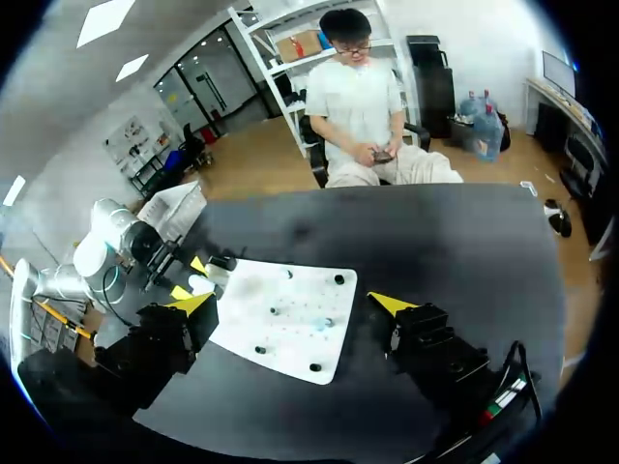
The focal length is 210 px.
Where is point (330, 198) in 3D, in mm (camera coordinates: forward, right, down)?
(398, 63, -53)

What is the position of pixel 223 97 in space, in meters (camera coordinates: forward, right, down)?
(3.469, -1.558, -2.693)

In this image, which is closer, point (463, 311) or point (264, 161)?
point (463, 311)

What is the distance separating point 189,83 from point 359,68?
4.510m

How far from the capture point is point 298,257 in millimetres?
334

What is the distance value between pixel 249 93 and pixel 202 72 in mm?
1224

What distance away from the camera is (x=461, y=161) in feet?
4.239

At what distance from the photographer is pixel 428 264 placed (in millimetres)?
236

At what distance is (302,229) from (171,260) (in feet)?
0.848

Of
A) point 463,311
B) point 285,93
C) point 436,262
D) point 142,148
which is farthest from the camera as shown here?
point 142,148

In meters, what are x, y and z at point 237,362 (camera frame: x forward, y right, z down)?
(0.241, -0.089, 0.201)

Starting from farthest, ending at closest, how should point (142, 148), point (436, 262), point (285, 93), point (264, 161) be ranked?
point (142, 148) → point (264, 161) → point (285, 93) → point (436, 262)

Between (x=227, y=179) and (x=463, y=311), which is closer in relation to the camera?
(x=463, y=311)

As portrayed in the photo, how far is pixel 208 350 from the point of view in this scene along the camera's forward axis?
268 millimetres

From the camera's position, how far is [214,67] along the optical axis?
2.913 metres

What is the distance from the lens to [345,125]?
2.500ft

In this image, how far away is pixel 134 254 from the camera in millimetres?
267

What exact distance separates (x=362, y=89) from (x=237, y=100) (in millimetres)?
3807

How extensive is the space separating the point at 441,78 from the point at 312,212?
6.208 ft

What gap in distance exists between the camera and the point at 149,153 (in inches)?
127.94

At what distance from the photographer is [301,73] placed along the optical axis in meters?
1.687

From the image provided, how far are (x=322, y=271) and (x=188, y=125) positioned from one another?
3.602m
